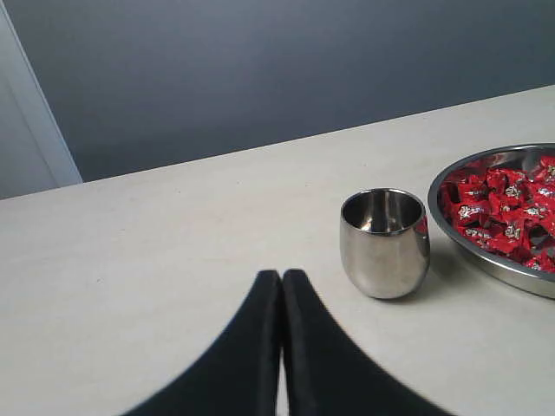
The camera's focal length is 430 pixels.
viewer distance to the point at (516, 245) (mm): 388
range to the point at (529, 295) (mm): 362
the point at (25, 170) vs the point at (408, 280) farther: point at (25, 170)
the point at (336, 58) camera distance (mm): 906
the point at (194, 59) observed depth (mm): 868
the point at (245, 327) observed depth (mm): 85
